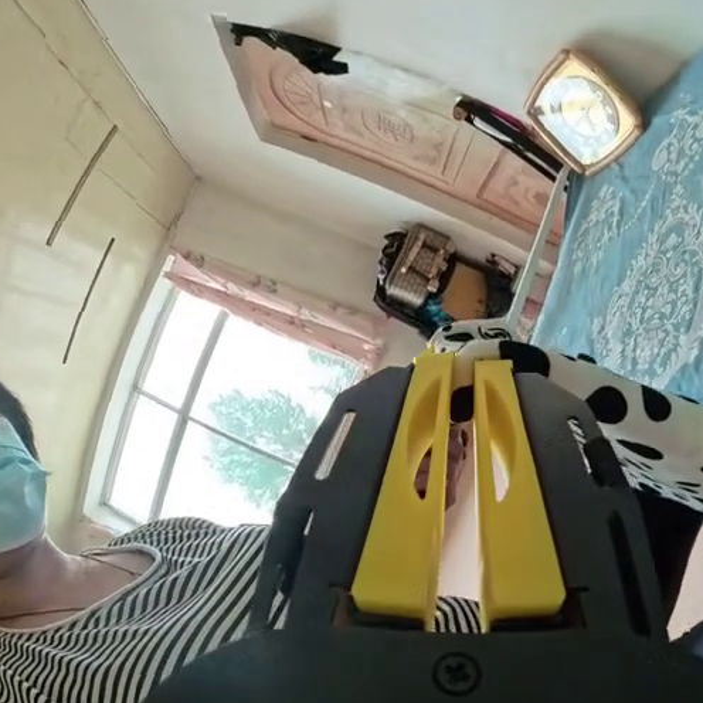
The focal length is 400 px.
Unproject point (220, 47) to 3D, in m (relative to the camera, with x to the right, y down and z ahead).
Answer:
(-0.846, -1.671, 1.860)

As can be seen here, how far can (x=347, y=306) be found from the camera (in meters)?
3.830

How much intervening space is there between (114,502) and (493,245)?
488.0 centimetres

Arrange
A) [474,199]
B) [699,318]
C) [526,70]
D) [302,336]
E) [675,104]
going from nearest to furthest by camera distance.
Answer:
1. [699,318]
2. [675,104]
3. [526,70]
4. [474,199]
5. [302,336]

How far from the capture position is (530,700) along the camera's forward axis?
0.116 feet

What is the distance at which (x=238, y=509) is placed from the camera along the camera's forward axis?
404.9 cm

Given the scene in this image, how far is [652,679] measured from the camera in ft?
0.103

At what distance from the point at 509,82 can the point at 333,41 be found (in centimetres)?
83.6

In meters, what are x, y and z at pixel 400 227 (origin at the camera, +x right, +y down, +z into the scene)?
(0.374, -1.034, 3.219)

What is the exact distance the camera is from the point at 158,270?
158.66 inches

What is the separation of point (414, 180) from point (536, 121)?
4.406 ft

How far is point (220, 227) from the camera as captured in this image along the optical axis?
399.7 centimetres

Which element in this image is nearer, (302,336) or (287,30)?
(287,30)

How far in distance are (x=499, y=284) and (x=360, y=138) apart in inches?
59.48

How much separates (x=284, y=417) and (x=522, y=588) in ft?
13.516

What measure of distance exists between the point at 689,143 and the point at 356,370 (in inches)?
130.60

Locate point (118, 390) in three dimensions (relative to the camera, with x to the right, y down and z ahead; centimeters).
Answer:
(-258.9, 38.9, 409.0)

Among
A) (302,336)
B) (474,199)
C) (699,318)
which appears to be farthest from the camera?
(302,336)

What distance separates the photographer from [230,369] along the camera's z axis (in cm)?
415.6

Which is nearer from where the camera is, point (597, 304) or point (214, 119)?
point (597, 304)

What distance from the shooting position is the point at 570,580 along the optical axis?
0.173ft

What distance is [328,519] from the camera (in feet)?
0.239

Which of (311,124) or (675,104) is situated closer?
(675,104)
